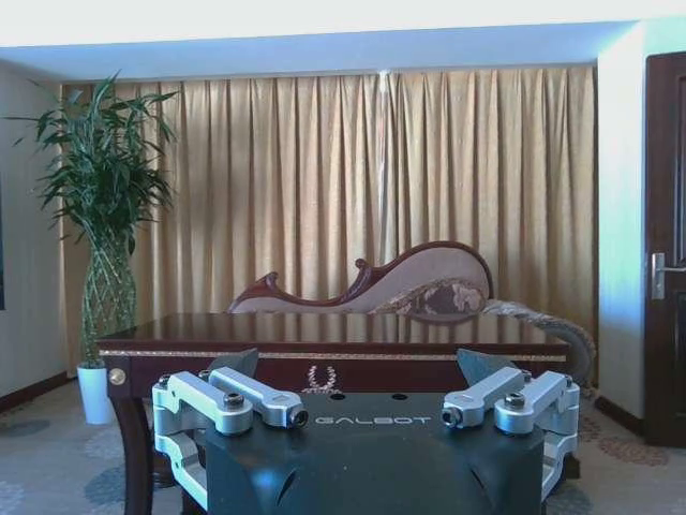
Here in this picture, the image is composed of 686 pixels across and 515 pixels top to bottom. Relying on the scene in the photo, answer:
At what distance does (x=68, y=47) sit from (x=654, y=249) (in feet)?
11.469

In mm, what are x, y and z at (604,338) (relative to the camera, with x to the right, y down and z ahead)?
(1678, 497, 2630)

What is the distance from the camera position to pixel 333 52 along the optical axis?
2.639 m

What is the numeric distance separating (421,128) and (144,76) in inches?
81.25

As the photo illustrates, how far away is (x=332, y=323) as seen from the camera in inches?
49.45

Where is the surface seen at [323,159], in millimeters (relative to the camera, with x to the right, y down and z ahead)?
(-118, -768, 3198)

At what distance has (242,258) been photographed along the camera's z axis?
10.655 ft

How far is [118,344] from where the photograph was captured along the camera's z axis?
1.083 m

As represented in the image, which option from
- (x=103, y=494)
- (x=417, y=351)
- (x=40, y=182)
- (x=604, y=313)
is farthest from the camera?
(x=40, y=182)

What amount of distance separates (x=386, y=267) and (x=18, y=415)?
8.304ft

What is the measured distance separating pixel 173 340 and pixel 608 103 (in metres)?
2.839

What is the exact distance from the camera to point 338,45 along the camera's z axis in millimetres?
2543

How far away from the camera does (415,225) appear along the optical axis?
3.184 meters

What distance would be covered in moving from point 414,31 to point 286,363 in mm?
2103

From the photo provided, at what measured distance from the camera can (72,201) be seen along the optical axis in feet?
8.122

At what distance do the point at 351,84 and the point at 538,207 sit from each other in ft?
5.501

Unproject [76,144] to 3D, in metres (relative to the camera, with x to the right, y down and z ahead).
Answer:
(-1.548, -0.683, 2.452)

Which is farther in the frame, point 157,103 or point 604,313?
point 157,103

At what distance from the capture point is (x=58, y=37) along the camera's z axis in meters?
2.446

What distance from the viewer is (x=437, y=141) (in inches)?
124.32

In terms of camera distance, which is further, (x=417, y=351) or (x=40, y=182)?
(x=40, y=182)

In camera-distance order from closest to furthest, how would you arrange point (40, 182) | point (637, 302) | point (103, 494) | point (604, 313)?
1. point (103, 494)
2. point (637, 302)
3. point (604, 313)
4. point (40, 182)
